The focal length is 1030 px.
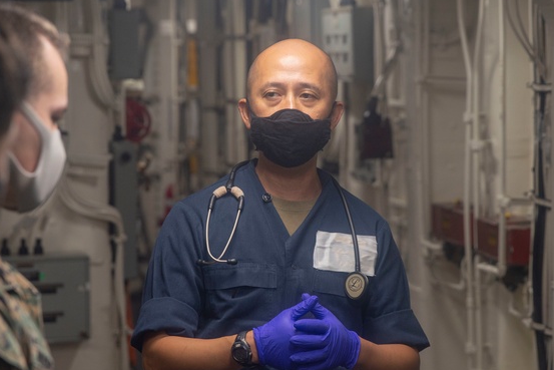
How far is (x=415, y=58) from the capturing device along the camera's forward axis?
504 centimetres

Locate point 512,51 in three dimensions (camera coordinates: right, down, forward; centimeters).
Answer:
(109, -62, 475)

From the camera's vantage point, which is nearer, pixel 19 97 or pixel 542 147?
pixel 19 97

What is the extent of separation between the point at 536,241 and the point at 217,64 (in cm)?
729

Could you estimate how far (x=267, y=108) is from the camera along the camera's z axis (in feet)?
8.16

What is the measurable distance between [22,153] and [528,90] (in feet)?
11.9

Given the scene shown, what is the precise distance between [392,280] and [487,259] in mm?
2418

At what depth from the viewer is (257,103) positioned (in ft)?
8.21

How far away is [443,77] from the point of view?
5054mm

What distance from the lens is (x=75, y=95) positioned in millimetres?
4781

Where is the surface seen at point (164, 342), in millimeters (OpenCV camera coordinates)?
(-249, 349, 2297)

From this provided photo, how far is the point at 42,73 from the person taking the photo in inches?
58.8

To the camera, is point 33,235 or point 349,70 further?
point 349,70

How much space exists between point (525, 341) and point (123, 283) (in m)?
2.05

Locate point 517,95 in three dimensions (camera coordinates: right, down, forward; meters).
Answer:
(1.11, -0.41, 4.74)

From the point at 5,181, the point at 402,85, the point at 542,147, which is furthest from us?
the point at 402,85

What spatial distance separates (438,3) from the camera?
200 inches

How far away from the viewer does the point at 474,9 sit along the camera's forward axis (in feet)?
16.6

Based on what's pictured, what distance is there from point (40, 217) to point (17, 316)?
129 inches

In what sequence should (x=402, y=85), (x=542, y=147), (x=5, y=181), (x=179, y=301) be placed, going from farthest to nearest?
(x=402, y=85) → (x=542, y=147) → (x=179, y=301) → (x=5, y=181)

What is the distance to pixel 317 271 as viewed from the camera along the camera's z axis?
242cm

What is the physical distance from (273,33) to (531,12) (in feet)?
13.7

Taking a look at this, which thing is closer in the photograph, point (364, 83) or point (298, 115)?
point (298, 115)
